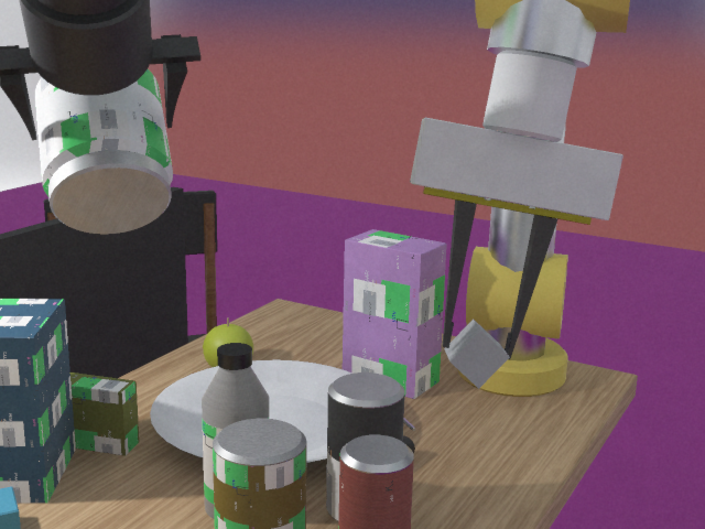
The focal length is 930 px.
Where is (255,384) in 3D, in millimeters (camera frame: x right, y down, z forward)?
(-83, 102, 798)

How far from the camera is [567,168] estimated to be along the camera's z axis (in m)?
0.689

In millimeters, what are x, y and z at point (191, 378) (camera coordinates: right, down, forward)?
(-182, 128, 1047)

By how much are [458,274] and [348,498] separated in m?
0.185

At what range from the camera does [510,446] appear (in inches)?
37.79

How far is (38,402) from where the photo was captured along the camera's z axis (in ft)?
2.647

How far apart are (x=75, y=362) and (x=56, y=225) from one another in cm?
20.0

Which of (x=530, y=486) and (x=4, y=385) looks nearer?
(x=4, y=385)

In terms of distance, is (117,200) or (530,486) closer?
(117,200)

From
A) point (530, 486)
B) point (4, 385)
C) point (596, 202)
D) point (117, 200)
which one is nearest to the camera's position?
point (117, 200)

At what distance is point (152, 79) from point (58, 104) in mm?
74

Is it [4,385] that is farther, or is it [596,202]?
[4,385]

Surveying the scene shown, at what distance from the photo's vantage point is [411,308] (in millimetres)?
1035

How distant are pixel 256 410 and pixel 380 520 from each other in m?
0.177

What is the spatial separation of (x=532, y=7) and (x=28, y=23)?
33.9cm

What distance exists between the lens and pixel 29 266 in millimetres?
1190

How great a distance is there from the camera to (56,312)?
2.812 feet

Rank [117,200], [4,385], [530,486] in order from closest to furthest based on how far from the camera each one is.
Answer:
[117,200], [4,385], [530,486]

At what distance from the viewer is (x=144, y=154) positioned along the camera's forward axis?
2.072 ft

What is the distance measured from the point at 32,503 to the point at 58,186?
35.7cm

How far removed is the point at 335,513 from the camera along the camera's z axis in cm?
81.3

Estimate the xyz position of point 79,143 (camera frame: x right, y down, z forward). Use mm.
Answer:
(-180, -80, 614)

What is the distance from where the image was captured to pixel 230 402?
0.784 meters
